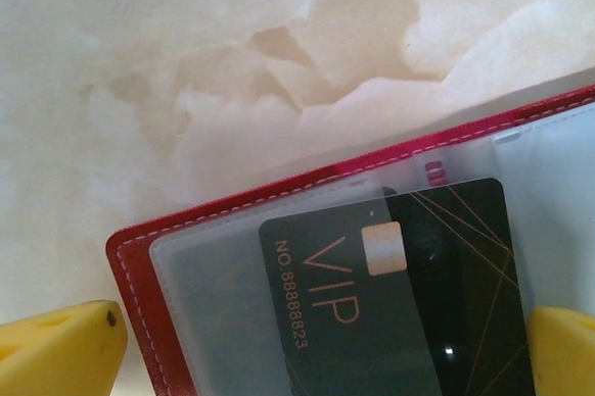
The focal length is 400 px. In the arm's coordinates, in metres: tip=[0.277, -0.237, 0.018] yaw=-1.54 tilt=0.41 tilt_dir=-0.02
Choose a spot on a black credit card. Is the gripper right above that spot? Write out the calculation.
Black credit card: pixel (394, 287)
Going straight down, the gripper lands at: (323, 324)
Gap right in the image ≈ 0.015 m
Gap up in the image ≈ 0.010 m
Image right, in the arm's axes = (cos(yaw), sin(yaw)) = (cos(-1.54), sin(-1.54)) = (0.031, -1.000)
Image up, in the arm's axes = (-sin(yaw), cos(yaw)) = (1.000, 0.031)
Move = gap right × image right + gap up × image up = 0.015 × (0.031, -1.000) + 0.010 × (1.000, 0.031) = (0.010, -0.015) m
Goal = tip + move = (0.277, -0.237) + (0.010, -0.015) = (0.287, -0.252) m
Length of the move = √(0.010² + (-0.015)²) = 0.018 m
Lined up (within 0.02 m)? 0.018 < 0.02, so yes
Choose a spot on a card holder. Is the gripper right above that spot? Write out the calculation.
Card holder: pixel (570, 156)
Going straight down, the gripper lands at: (323, 324)
Gap right in the image ≈ 0.055 m
Gap up in the image ≈ 0.039 m
Image right, in the arm's axes = (cos(yaw), sin(yaw)) = (cos(-1.54), sin(-1.54)) = (0.031, -1.000)
Image up, in the arm's axes = (-sin(yaw), cos(yaw)) = (1.000, 0.031)
Move = gap right × image right + gap up × image up = 0.055 × (0.031, -1.000) + 0.039 × (1.000, 0.031) = (0.041, -0.054) m
Goal = tip + move = (0.277, -0.237) + (0.041, -0.054) = (0.318, -0.291) m
Length of the move = √(0.041² + (-0.054)²) = 0.068 m
Lined up (within 0.02 m)? 0.068 ≥ 0.02, so no
